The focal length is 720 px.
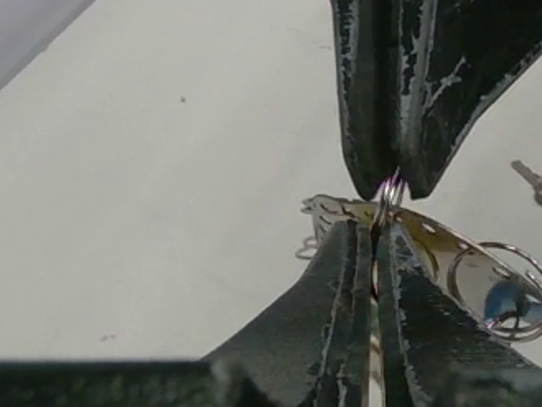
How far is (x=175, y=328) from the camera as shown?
54.0 cm

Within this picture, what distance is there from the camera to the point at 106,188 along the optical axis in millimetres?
634

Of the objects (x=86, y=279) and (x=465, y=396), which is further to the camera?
(x=86, y=279)

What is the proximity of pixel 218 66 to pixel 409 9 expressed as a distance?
56.7 centimetres

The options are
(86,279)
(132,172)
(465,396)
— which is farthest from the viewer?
(132,172)

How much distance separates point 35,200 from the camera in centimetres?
64.9

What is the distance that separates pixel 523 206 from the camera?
1.685 feet

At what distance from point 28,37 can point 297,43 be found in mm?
295

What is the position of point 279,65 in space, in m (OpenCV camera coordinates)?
(0.009, -0.128, 0.662)

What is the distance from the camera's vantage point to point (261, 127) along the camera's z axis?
0.626m

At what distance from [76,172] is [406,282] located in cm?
58.1

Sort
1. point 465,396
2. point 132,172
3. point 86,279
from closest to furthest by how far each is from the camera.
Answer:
point 465,396, point 86,279, point 132,172

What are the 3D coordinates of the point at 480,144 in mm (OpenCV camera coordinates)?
(167, -47, 554)

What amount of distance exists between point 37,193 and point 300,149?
0.760ft

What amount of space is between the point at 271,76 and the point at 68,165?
0.636ft

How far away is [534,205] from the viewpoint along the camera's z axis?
51.2cm

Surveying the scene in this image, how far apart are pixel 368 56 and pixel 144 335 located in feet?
1.457

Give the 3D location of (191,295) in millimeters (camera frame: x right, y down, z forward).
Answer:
(-56, 67, 551)

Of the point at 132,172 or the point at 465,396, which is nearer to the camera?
the point at 465,396

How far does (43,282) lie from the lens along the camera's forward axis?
596mm

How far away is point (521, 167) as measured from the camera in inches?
20.82

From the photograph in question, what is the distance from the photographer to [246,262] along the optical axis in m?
0.554
